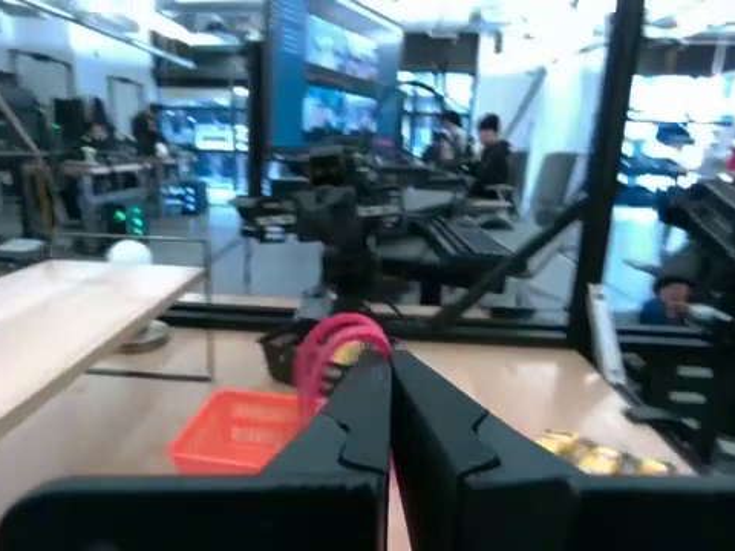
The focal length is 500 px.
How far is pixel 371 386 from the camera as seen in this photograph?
0.085 metres

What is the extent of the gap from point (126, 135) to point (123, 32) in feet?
2.907

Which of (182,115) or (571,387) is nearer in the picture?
(571,387)

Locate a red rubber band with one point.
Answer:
[337,340]

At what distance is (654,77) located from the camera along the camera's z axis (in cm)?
413.5

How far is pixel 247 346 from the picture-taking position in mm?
738

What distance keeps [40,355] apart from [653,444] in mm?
590

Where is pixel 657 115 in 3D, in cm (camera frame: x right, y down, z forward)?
(235.6, -130.4, 416.9)

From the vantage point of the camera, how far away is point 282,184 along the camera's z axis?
1.254 metres

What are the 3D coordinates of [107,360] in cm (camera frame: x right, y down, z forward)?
(-36.1, 11.8, 66.3)

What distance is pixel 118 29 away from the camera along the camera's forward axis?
165.47 inches

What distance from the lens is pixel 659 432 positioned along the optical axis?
22.47 inches

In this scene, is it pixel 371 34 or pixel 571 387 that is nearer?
pixel 571 387

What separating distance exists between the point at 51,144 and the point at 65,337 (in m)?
4.670

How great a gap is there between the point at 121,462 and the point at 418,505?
471 millimetres

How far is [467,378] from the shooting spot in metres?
0.677

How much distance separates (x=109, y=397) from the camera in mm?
573

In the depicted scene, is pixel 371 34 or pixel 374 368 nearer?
pixel 374 368
